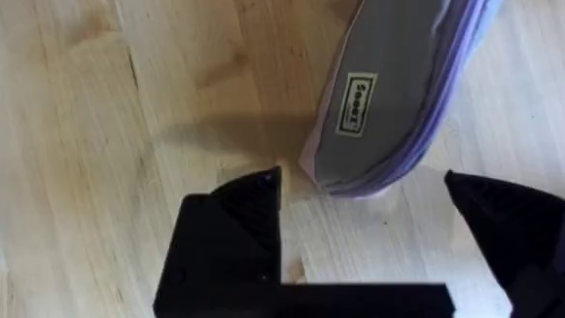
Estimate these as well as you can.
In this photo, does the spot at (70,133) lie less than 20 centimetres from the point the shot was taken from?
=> nope
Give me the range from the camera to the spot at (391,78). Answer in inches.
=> 8.1
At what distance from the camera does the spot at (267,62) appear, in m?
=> 0.281
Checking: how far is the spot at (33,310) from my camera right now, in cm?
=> 28.4
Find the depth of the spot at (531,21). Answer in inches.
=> 10.9
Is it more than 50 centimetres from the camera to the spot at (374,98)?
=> nope
